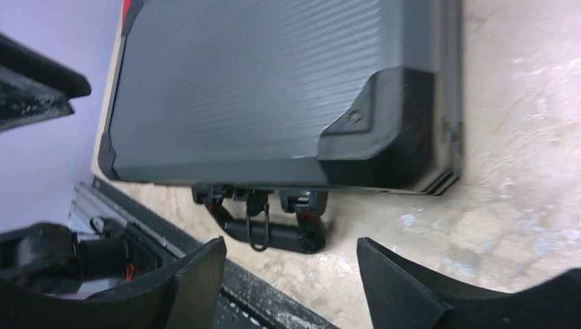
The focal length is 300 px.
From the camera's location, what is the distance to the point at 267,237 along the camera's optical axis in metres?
0.27

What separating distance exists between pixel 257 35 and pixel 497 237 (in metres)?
0.20

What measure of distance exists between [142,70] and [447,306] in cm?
33.1

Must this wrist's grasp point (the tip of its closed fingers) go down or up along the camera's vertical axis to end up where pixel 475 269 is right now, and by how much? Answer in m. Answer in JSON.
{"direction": "down", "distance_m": 0.031}

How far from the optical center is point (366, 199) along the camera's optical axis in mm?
245

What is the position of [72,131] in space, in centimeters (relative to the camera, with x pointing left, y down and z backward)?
(46.3, -7.7, -61.1)

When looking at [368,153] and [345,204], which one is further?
[345,204]

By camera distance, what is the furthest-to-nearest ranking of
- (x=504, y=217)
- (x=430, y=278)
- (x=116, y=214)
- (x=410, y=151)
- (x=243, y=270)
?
(x=116, y=214) → (x=243, y=270) → (x=504, y=217) → (x=410, y=151) → (x=430, y=278)

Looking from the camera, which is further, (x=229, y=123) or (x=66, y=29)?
(x=66, y=29)

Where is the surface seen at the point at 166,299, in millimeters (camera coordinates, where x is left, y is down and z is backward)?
(32, 33, -74)

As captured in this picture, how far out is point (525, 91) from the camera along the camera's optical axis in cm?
18.6

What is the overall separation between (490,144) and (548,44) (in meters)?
0.07

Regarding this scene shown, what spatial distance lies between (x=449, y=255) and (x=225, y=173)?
164mm

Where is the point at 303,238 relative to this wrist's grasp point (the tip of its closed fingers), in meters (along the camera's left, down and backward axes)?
(-0.009, 0.022, -0.101)

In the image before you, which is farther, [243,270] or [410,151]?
[243,270]

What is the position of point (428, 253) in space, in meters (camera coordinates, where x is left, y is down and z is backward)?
(-0.095, 0.061, -0.211)

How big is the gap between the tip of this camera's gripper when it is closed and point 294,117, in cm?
7.0

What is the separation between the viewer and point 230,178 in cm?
20.3

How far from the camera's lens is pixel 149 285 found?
3.10 inches

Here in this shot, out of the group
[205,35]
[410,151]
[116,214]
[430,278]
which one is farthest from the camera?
[116,214]

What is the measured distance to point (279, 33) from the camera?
0.19 meters

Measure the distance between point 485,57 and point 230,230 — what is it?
26.5 cm

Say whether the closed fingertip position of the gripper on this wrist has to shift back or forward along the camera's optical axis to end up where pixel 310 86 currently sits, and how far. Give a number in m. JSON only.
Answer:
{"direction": "forward", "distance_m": 0.020}

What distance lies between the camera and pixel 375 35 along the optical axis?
14.4 centimetres

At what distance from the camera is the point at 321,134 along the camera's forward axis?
0.15 meters

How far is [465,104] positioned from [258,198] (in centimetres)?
17.9

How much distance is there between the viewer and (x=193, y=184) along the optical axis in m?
0.24
